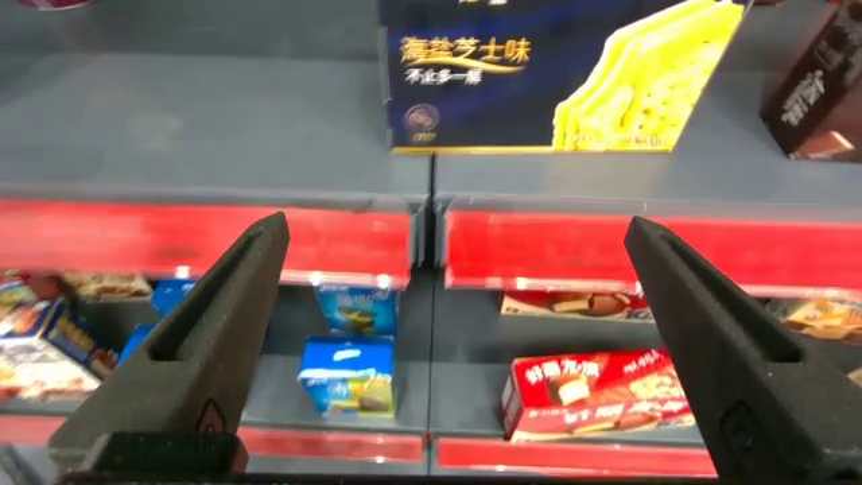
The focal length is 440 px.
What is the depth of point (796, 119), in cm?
24.8
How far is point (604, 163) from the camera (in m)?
0.250
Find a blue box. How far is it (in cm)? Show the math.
Location: (345, 371)
Endpoints: (298, 376), (392, 376)
Apparent size = 392 - 298 = 94 px
Real size ≈ 10.4 cm
Depth = focal length · real size / apparent size = 440 · 10.4 / 94 = 48.7 cm
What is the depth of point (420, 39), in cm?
20.8
